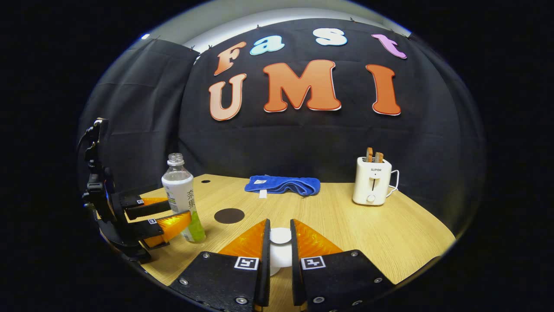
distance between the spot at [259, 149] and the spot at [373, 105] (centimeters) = 59.3
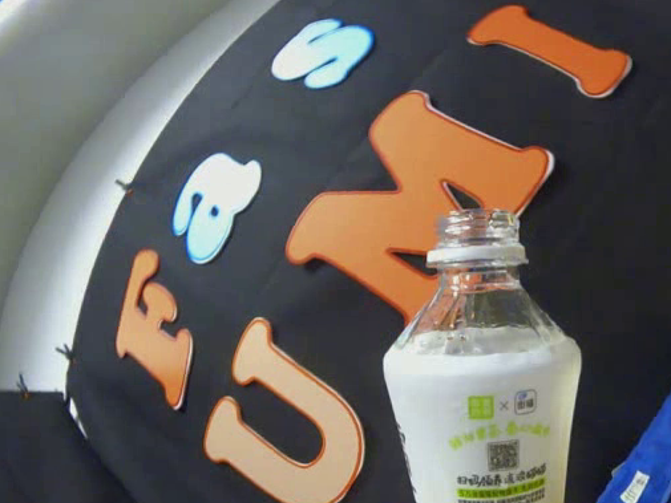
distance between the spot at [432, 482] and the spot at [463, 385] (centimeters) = 3.6
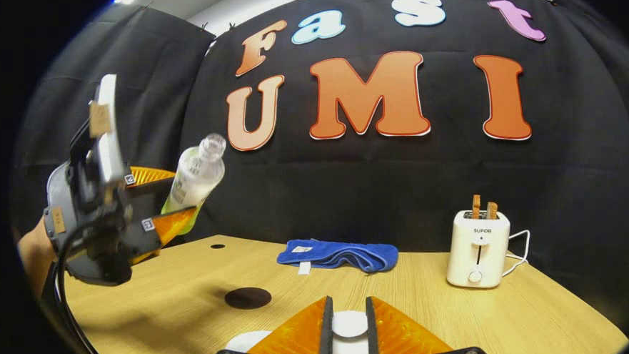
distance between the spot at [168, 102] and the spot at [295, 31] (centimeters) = 76.1
